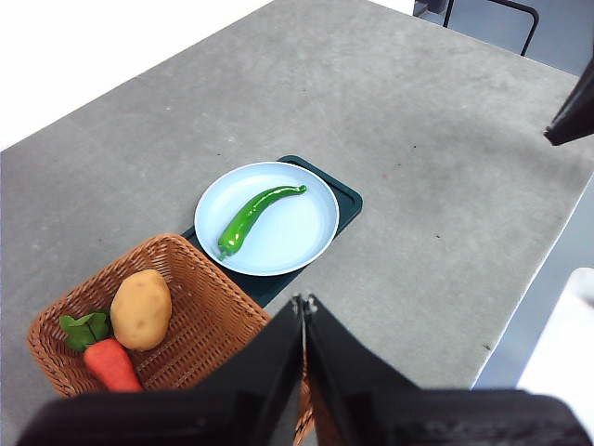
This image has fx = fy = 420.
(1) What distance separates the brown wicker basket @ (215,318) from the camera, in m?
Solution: 0.507 m.
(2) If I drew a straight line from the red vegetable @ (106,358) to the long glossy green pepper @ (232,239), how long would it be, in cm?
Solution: 20.7 cm.
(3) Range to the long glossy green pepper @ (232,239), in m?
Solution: 0.572 m.
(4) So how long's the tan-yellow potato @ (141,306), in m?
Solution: 0.087 m.
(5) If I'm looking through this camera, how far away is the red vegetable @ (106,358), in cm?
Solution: 44.4 cm.
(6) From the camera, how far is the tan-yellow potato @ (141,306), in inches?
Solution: 17.9 in.
